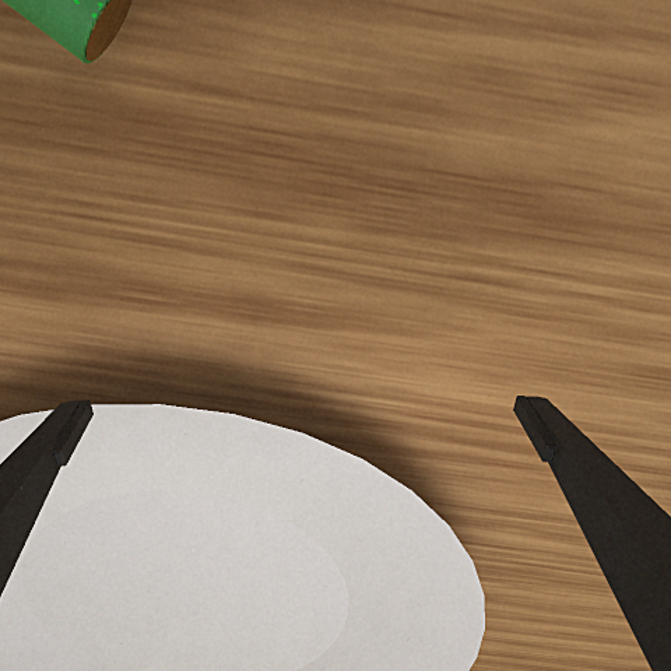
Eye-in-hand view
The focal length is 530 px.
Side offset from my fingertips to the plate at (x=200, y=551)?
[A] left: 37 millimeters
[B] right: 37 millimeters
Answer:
A
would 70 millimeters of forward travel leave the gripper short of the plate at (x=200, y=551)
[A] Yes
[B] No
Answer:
B
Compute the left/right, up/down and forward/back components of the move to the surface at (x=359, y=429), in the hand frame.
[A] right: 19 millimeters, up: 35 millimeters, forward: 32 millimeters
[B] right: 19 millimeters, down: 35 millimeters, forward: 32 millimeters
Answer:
B
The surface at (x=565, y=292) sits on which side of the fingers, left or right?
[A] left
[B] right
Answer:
B
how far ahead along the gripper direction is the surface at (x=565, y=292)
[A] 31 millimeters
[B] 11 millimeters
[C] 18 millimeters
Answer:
A
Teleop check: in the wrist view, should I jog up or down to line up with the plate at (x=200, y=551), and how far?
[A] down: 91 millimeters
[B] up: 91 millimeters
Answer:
A
